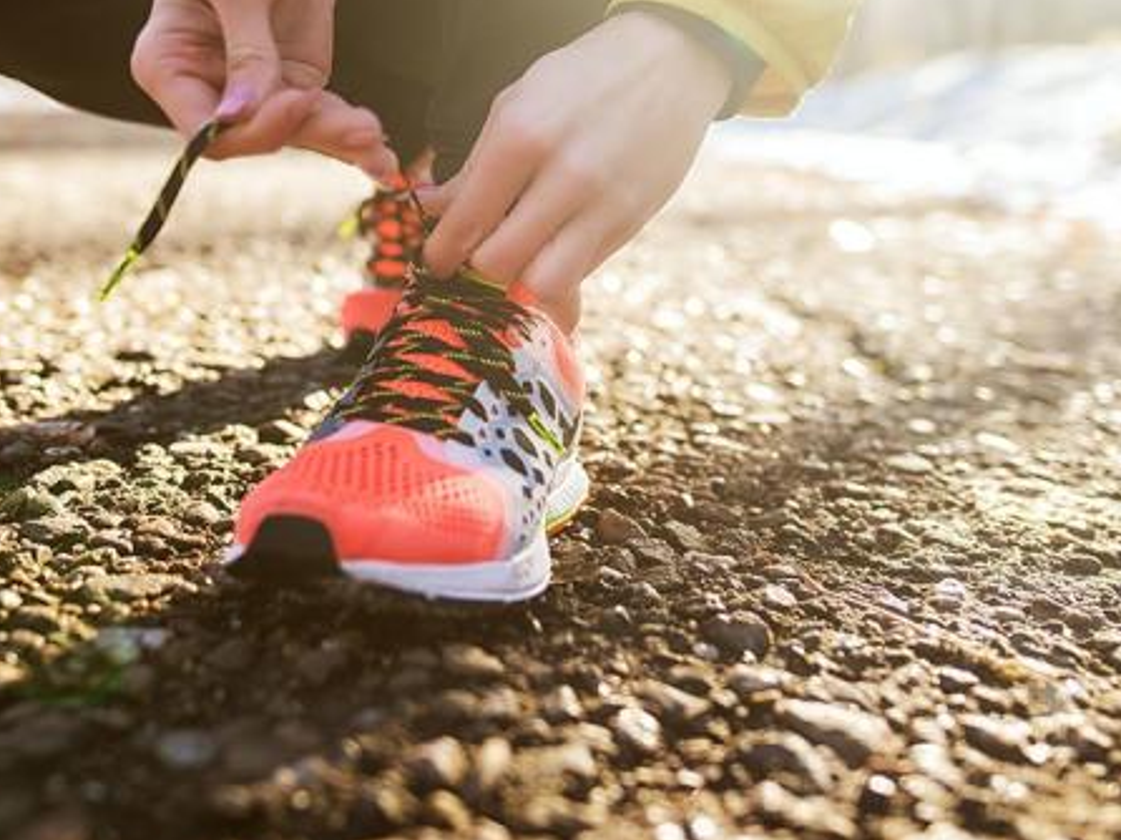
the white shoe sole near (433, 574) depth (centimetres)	57.2
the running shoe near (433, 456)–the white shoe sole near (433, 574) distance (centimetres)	4.3
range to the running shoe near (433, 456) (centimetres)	59.7
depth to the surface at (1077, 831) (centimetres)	50.5
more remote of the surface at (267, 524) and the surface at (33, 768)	surface at (267, 524)
